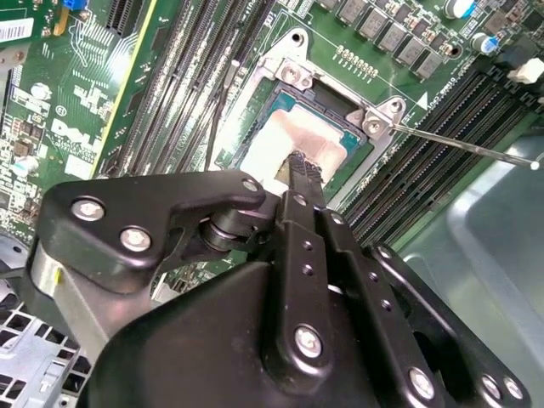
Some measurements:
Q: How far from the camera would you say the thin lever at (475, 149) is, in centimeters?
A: The photo places the thin lever at (475, 149) at a depth of 11.4 centimetres.
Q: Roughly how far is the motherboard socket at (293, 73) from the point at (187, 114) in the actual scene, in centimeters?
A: The segment joining the motherboard socket at (293, 73) and the point at (187, 114) has a length of 5.4 centimetres.
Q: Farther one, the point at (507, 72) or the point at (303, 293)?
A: From the camera's viewpoint, the farther of the point at (507, 72) and the point at (303, 293) is the point at (507, 72).
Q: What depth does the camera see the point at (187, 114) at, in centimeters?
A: The distance between the camera and the point at (187, 114) comes out to 16.2 centimetres.
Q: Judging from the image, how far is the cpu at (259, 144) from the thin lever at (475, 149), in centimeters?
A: Straight-line distance, the cpu at (259, 144) to the thin lever at (475, 149): 9.1 centimetres.
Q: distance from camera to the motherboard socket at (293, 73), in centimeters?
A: The range from the camera to the motherboard socket at (293, 73) is 15.0 centimetres.
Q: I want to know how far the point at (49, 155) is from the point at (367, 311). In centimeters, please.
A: The point at (49, 155) and the point at (367, 311) sit about 18.0 centimetres from each other.
